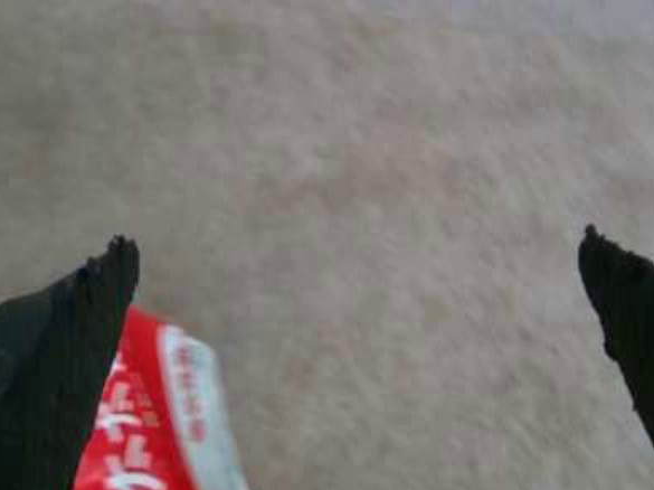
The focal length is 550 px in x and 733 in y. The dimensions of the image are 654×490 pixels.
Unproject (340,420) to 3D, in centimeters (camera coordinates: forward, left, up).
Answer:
(30.7, -0.8, -7.4)

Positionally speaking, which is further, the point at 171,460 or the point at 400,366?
the point at 400,366

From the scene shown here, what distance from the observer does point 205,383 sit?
8.40 inches

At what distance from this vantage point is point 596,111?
0.558 meters

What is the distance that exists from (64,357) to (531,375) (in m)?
0.342

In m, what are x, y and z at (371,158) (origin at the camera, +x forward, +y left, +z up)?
(0.410, -0.033, 0.048)

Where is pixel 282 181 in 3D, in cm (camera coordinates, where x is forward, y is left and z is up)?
(36.8, 3.0, 3.2)

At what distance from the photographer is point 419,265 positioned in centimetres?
38.0

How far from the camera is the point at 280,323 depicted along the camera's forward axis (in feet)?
1.049

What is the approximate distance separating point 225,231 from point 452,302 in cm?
15.9

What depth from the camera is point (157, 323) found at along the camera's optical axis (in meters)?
0.237

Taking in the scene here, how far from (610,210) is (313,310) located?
31.2 centimetres

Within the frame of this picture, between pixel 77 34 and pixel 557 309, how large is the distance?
371 millimetres

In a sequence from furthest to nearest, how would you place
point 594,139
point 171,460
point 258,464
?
point 594,139
point 258,464
point 171,460

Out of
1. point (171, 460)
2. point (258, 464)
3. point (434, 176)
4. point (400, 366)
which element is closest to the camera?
point (171, 460)

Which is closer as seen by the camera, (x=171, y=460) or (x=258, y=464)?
(x=171, y=460)

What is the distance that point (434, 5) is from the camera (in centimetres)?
53.1

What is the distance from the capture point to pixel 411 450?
1.034 ft

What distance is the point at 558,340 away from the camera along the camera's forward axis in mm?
399

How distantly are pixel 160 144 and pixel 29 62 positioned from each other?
88 mm

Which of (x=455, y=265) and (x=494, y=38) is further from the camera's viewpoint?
(x=494, y=38)

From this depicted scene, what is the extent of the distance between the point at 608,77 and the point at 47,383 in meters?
0.640

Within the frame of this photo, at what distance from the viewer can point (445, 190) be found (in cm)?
42.4
